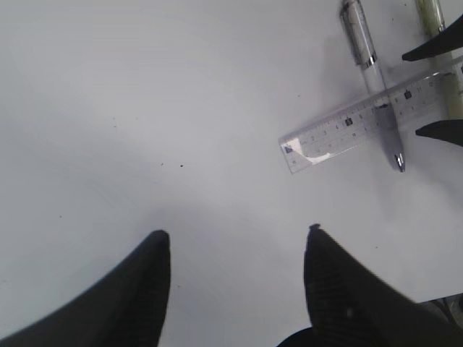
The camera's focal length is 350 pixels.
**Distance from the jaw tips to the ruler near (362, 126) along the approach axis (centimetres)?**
Around 14.9cm forward.

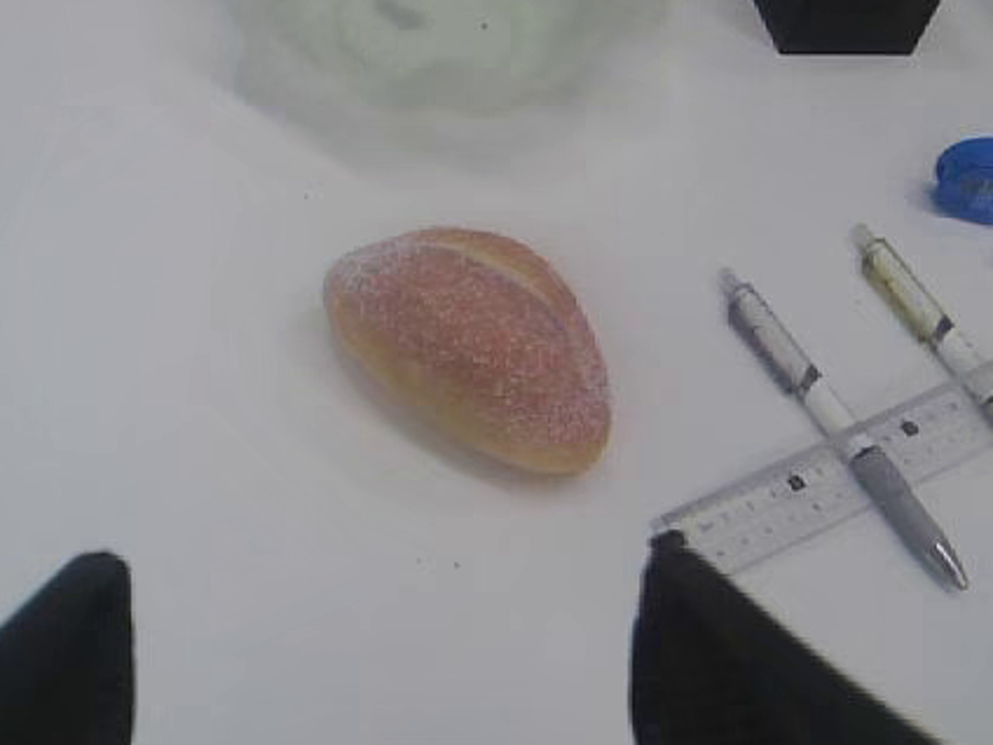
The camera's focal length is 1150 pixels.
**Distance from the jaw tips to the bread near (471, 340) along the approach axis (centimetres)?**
Around 24.5cm forward.

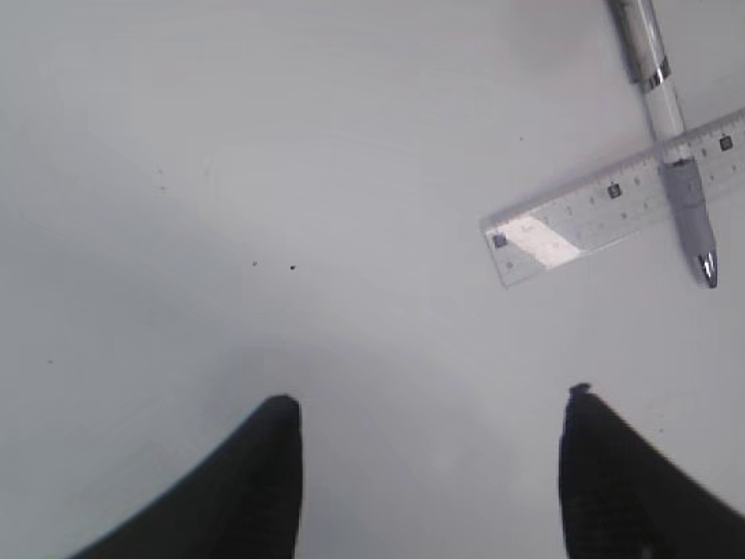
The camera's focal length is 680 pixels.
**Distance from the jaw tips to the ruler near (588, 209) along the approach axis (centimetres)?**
Around 14.4cm forward.

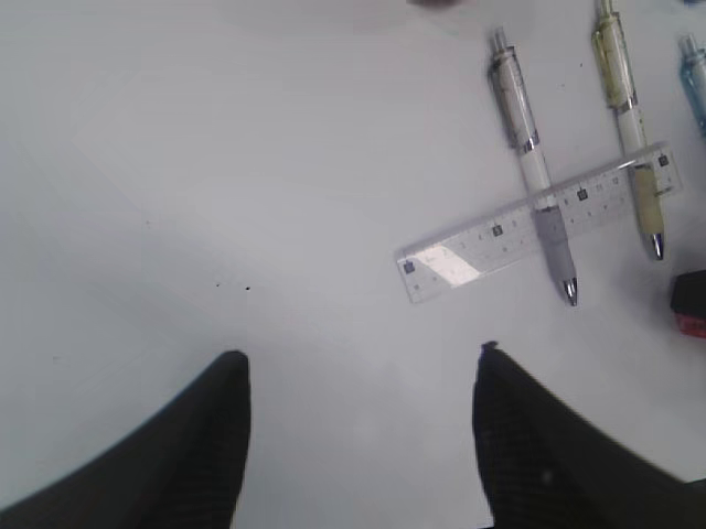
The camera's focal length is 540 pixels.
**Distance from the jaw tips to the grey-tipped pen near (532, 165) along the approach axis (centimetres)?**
Around 17.3cm forward.

